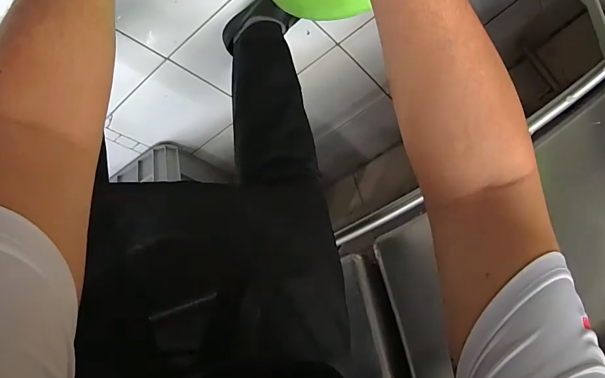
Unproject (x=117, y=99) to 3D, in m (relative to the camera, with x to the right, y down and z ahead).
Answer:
(-0.470, -0.224, 0.937)

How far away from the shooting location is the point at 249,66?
0.716 meters

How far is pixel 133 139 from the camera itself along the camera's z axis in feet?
3.492

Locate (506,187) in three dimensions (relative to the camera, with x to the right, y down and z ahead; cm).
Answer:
(13.8, 0.4, 24.7)

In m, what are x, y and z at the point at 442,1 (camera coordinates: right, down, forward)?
(0.098, -0.116, 0.235)

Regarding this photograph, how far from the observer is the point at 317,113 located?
48.59 inches

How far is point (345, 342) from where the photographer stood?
52.3 cm

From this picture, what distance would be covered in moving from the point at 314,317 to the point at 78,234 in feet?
1.159

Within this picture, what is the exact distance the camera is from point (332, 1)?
1.490ft

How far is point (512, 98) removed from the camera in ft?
0.811

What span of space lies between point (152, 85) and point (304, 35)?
0.399 metres

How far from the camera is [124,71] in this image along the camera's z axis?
2.886ft

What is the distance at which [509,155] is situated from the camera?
0.799ft

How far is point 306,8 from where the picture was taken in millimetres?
486
